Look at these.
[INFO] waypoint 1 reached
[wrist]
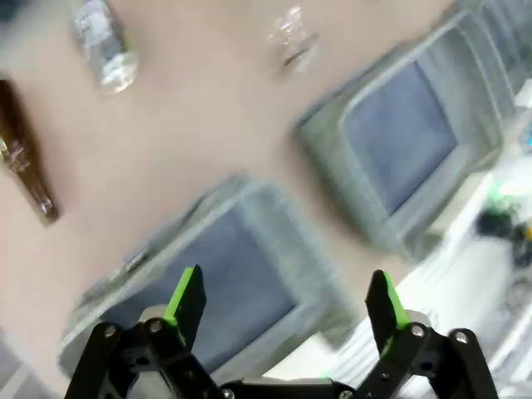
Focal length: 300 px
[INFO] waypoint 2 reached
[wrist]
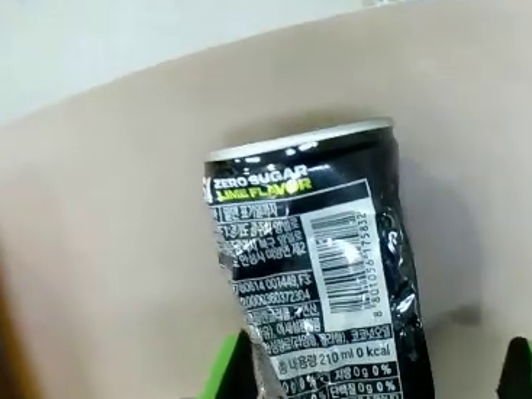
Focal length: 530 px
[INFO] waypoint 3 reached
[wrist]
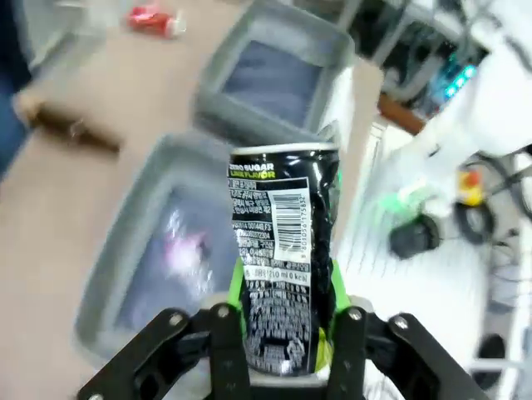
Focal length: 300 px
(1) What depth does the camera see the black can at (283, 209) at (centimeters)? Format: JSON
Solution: {"estimate_cm": 11.8}
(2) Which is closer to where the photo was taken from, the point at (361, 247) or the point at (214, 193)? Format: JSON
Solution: {"estimate": "point at (214, 193)"}
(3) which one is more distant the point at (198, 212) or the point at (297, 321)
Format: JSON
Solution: {"estimate": "point at (198, 212)"}
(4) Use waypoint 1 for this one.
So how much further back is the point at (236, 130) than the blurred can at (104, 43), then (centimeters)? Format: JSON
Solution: {"estimate_cm": 9.2}
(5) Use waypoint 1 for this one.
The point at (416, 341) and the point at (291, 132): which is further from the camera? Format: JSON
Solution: {"estimate": "point at (291, 132)"}
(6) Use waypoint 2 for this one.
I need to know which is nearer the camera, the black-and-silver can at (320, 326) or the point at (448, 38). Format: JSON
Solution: {"estimate": "black-and-silver can at (320, 326)"}
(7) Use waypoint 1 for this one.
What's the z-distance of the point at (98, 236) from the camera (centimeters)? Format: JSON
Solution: {"estimate_cm": 33.1}
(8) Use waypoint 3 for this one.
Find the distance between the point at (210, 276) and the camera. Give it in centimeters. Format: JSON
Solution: {"estimate_cm": 41.8}
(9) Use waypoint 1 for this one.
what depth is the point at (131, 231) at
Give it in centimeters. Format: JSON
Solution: {"estimate_cm": 34.2}
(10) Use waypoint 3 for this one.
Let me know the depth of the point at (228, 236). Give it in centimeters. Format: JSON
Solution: {"estimate_cm": 44.0}
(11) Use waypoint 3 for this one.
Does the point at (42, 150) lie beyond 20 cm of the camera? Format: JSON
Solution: {"estimate": true}
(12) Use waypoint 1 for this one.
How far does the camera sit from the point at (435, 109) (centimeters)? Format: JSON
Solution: {"estimate_cm": 43.1}
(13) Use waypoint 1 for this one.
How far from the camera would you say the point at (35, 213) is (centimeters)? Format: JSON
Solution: {"estimate_cm": 30.7}
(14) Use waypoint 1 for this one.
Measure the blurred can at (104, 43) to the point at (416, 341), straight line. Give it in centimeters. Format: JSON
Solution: {"estimate_cm": 37.6}
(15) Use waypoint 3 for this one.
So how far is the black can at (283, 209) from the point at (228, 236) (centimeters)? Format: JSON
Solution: {"estimate_cm": 33.2}
